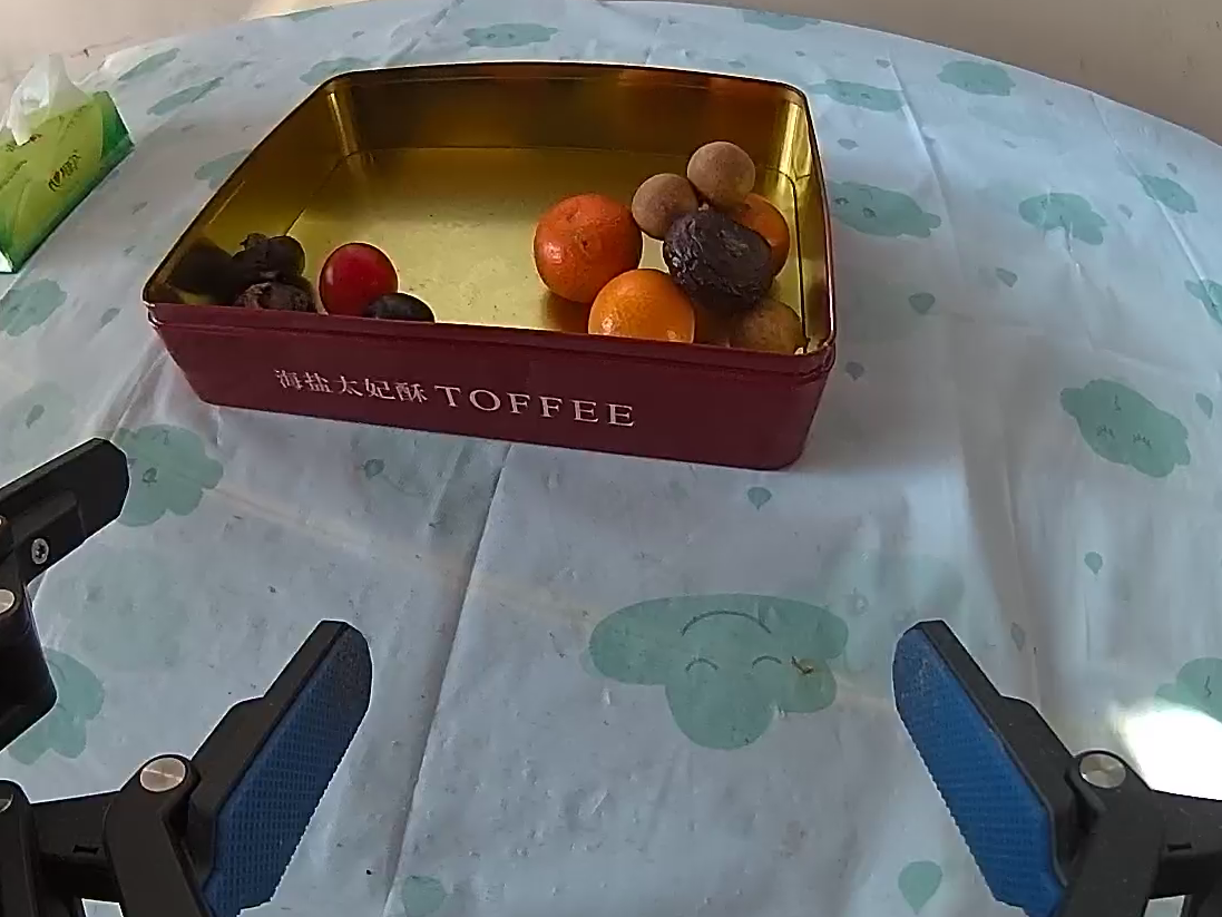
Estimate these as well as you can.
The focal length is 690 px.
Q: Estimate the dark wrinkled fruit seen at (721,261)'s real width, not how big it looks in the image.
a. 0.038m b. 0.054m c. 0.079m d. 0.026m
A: a
